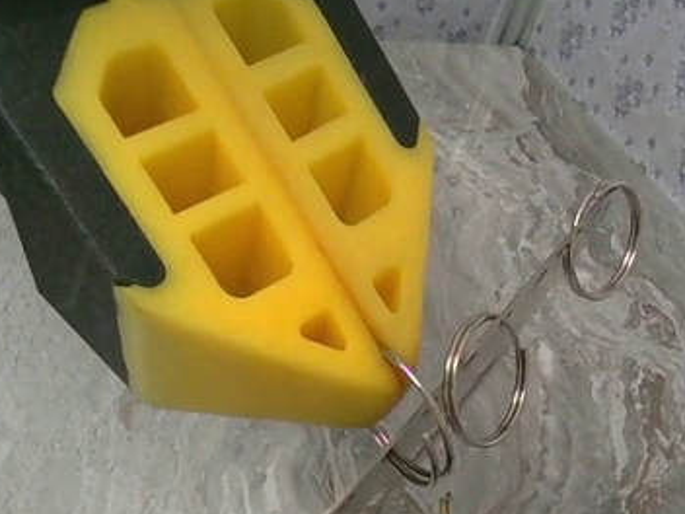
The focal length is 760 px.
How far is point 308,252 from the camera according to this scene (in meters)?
0.10

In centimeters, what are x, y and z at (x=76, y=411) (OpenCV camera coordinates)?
(-14.1, 8.4, 42.3)

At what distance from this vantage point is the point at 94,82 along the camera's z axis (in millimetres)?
97

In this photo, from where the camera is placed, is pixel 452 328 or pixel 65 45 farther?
pixel 452 328

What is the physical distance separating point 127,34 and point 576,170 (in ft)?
2.25

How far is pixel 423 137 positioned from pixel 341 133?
13mm

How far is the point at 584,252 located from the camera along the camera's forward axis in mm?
636

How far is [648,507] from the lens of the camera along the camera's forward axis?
1.478 ft

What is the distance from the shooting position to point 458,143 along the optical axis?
2.349 feet

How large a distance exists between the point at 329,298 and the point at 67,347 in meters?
0.39

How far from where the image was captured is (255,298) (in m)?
0.10

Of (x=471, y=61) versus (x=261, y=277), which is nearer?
(x=261, y=277)

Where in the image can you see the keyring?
(487, 380)

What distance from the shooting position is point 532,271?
0.60m

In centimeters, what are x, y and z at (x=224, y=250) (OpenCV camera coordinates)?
(-1.5, -0.1, 10.4)

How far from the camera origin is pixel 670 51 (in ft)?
2.46

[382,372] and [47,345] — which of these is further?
[47,345]

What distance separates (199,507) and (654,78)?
63.4cm
